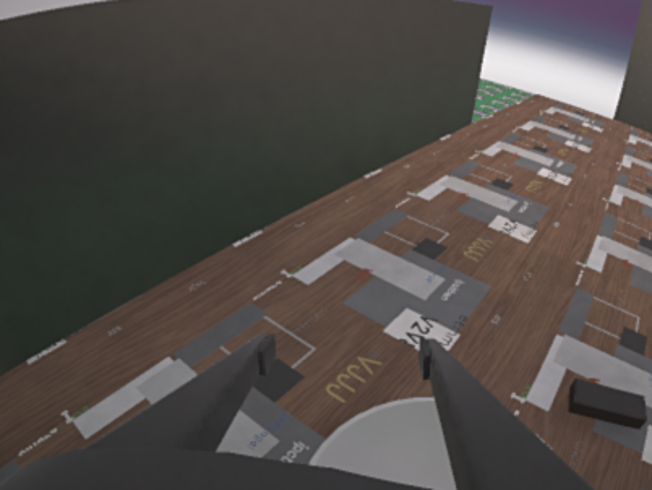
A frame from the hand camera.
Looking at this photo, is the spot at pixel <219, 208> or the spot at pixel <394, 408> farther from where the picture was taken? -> spot at pixel <219, 208>
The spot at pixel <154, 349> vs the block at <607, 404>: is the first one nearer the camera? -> no
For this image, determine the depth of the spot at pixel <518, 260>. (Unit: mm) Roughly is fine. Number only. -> 468
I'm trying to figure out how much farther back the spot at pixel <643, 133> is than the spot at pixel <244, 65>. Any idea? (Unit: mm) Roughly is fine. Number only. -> 404
